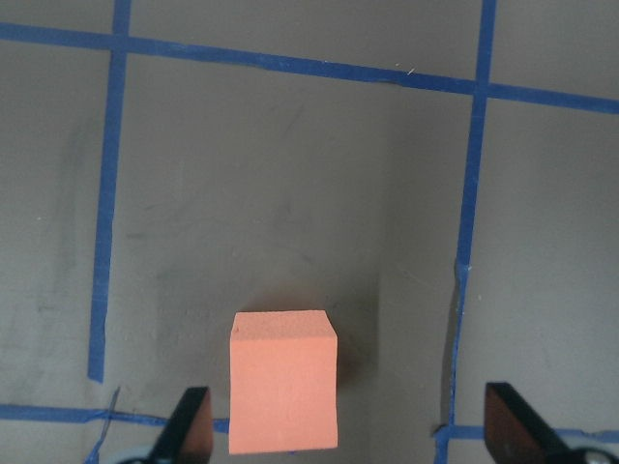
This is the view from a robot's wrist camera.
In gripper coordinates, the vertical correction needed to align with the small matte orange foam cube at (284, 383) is 3.1 cm down.
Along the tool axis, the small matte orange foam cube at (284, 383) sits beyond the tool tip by 7.7 cm.
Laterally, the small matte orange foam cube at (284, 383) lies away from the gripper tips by 2.7 cm left.
